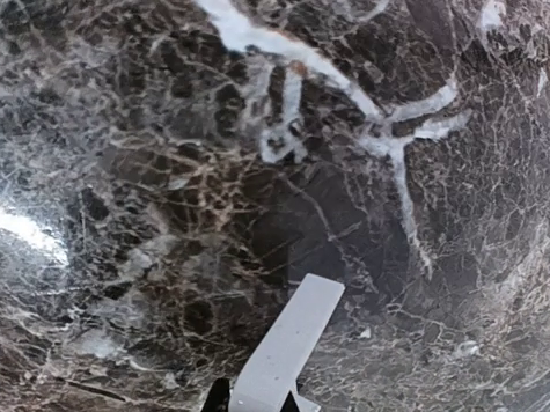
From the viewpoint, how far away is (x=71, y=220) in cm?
7.9

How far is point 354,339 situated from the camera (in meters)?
0.116

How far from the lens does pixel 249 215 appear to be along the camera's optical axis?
90mm

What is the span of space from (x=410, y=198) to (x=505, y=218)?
4.3 centimetres

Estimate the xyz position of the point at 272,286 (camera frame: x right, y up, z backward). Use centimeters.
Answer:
(0.0, -2.0, -9.9)

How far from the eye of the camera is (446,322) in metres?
0.127

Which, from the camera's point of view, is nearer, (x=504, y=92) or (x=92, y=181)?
(x=92, y=181)

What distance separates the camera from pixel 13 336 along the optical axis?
0.085 metres

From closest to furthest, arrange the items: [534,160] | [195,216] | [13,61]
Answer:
[13,61], [195,216], [534,160]

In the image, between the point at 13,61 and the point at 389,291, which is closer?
the point at 13,61

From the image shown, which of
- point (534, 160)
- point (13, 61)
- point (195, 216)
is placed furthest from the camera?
point (534, 160)

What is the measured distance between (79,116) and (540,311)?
189mm

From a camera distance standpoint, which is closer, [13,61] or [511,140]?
[13,61]

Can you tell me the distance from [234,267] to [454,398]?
0.426 feet

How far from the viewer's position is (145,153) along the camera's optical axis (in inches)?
3.08

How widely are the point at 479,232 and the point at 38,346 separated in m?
0.133

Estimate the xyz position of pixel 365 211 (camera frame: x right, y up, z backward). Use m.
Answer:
(0.023, -0.001, -0.098)

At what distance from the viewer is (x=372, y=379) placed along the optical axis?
127mm

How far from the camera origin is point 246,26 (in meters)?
0.074

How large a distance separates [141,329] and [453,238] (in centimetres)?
9.2

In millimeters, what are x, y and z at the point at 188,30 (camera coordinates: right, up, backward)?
(-17, 34, -71)

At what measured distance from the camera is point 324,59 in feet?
0.266

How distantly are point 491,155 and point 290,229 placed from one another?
0.064 m
